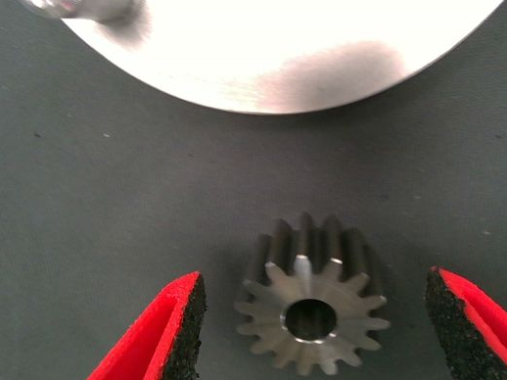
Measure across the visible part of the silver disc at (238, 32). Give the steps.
Real span ≈ 10.0 cm
Edges: (73, 32), (471, 32)
Apparent span = 471 - 73 = 398 px
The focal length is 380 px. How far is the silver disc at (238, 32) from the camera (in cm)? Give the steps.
Depth = focal length * real span / apparent span = 380 * 10.0 / 398 = 9.5 cm
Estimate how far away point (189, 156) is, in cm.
11.3
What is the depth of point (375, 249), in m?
0.120
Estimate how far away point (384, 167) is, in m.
0.110
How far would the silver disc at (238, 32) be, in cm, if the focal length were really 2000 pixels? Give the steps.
Depth = focal length * real span / apparent span = 2000 * 10.0 / 398 = 50.3 cm
